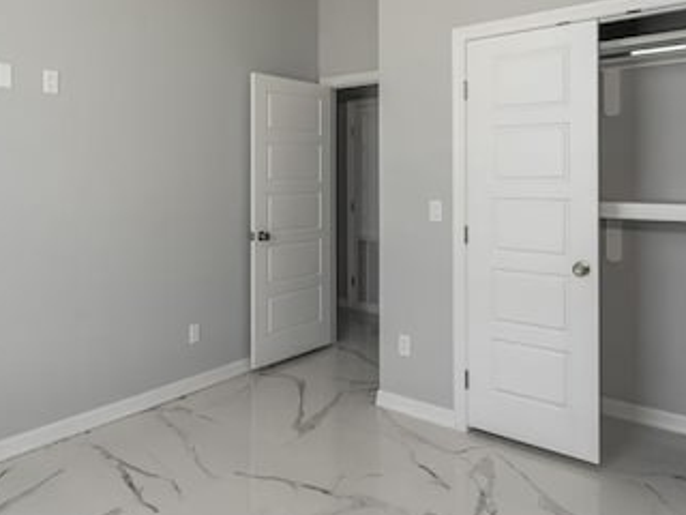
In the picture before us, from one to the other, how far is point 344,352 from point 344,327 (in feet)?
2.91

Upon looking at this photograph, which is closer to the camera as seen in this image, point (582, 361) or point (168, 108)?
point (582, 361)

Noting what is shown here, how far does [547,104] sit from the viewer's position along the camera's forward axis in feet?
9.79

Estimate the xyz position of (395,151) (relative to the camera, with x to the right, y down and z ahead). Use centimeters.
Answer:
(31, -66, 358)

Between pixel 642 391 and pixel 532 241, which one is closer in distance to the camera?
pixel 532 241

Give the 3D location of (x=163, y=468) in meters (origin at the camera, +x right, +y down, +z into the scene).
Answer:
(-0.88, 1.00, 2.95)

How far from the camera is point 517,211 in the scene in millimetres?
3155

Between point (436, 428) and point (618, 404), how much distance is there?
1131 mm

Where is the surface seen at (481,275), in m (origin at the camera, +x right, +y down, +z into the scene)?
(0.74, 0.08, 3.32)

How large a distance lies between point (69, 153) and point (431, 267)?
217 centimetres

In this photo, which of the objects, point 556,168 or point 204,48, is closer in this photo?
point 556,168

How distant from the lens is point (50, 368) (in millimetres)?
3205

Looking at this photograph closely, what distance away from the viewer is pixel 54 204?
312 cm

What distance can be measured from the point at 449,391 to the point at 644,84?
2081mm

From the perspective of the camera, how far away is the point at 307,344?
487 centimetres

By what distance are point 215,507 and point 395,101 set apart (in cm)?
236

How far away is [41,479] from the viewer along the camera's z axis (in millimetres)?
2834

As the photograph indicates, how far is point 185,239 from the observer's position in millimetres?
3900

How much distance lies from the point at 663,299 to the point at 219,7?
3.35 metres

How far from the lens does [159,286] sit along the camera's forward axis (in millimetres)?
3764

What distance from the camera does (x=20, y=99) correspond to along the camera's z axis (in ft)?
9.46
